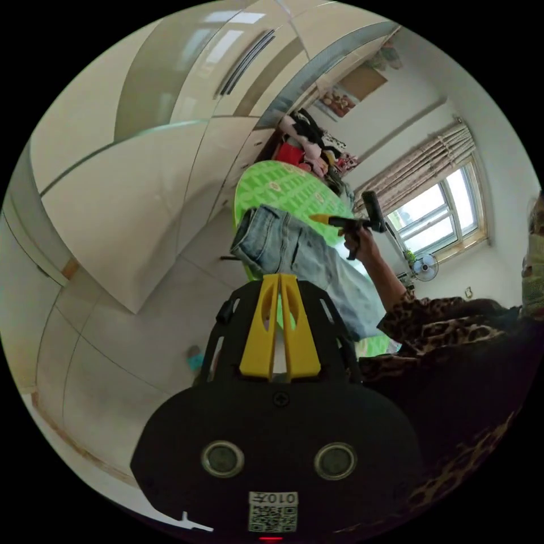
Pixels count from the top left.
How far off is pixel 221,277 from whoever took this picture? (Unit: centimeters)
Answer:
About 127.8 centimeters.
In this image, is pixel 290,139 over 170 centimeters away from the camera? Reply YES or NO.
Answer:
NO
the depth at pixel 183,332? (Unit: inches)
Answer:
The depth is 37.2 inches.
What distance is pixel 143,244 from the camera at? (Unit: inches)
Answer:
Estimated at 18.2 inches.
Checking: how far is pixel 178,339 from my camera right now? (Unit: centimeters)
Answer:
The depth is 90.8 centimeters.
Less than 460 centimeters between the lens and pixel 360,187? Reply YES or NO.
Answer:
YES
